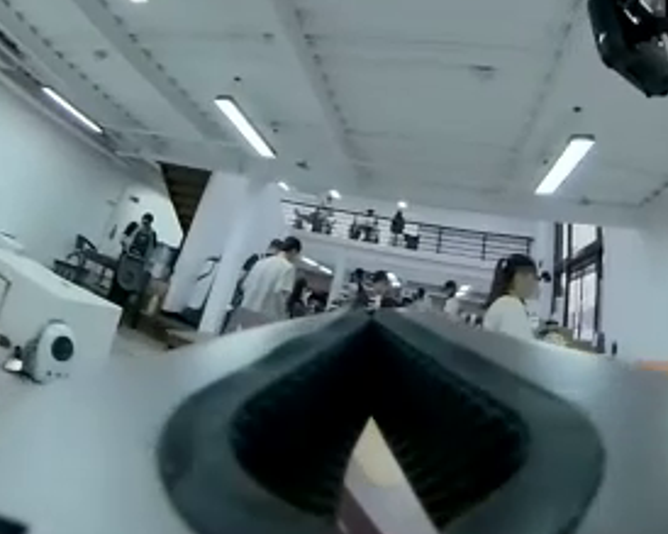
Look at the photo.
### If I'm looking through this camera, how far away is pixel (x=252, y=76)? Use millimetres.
2829

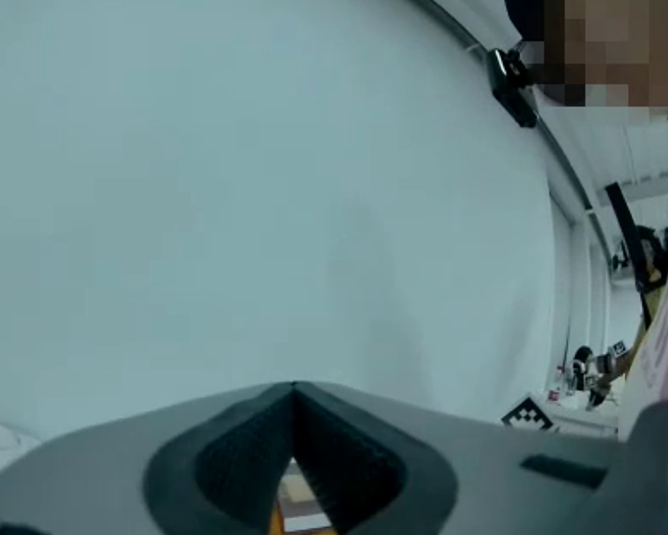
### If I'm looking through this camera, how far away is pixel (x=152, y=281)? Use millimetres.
395

